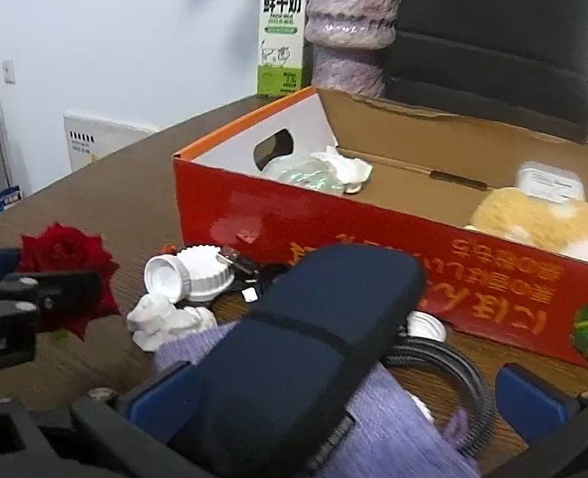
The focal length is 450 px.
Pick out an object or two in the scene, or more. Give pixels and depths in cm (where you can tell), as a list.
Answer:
- coiled black cable [447,367]
- purple knitted cloth [398,441]: 15.9 cm
- dark navy case [312,343]: 17.8 cm
- open red cardboard box [471,269]: 22.5 cm
- yellow-and-white plush [539,214]: 27.3 cm
- black paper bag [502,18]: 46.0 cm

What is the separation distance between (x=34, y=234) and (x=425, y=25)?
0.495 meters

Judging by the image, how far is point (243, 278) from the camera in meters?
0.284

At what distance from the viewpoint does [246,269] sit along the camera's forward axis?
27.8 centimetres

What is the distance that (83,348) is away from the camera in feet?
0.786

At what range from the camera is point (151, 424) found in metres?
0.098

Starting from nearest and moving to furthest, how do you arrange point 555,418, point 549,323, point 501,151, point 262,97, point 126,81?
point 555,418 < point 549,323 < point 501,151 < point 262,97 < point 126,81

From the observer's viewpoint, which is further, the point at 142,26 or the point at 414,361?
the point at 142,26

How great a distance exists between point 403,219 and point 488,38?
38.8cm

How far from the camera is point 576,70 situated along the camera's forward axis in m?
0.433

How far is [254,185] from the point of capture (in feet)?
0.857

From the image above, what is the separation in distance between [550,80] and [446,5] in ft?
0.517

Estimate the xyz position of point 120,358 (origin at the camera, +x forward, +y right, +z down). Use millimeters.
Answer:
(234, -97, 65)

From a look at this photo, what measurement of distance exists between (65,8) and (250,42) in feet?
2.130

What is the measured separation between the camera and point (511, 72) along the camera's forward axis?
0.482m

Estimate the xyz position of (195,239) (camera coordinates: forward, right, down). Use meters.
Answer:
(0.310, -0.068, 0.000)

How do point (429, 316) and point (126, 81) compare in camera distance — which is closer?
point (429, 316)

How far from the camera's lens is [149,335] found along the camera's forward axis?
237mm
